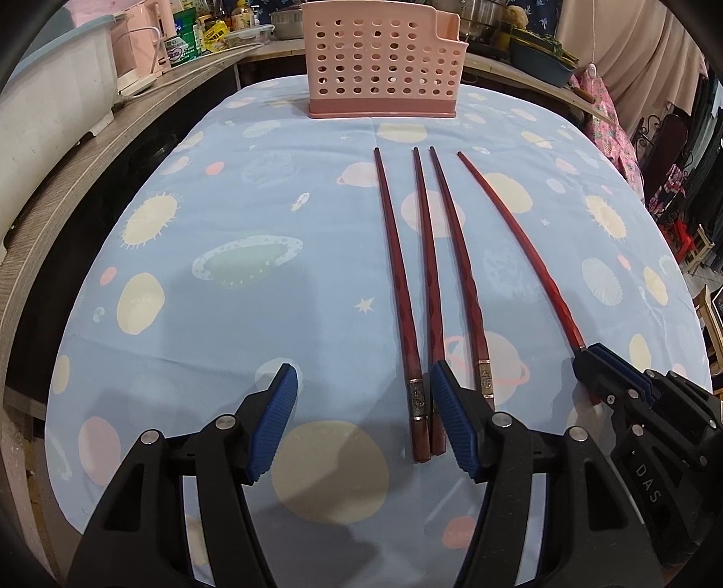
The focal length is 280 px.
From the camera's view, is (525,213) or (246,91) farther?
(246,91)

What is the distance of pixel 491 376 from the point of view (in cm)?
12.6

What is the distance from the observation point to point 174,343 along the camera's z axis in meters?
0.134

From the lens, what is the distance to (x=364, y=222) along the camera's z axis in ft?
0.591

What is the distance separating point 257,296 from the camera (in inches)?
5.95

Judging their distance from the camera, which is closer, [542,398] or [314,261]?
[542,398]

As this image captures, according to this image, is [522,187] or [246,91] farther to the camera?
[246,91]

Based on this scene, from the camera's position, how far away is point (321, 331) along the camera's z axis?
14.2 centimetres

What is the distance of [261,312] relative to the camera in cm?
14.6

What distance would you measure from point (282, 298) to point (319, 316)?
24mm

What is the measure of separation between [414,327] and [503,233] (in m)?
0.104

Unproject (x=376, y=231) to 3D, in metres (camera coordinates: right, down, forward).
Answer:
(0.009, -0.040, 0.177)

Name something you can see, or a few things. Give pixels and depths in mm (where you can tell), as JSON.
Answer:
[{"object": "pink perforated basket", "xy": [379, 59], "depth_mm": 216}, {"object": "wooden counter", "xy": [68, 190]}, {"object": "white tub", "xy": [49, 99]}]

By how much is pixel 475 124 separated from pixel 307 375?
340 mm

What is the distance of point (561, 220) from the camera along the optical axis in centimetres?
19.4

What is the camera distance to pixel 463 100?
332mm

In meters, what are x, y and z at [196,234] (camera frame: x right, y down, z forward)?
(-0.123, -0.044, 0.176)

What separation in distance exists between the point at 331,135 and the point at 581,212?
26.2 centimetres
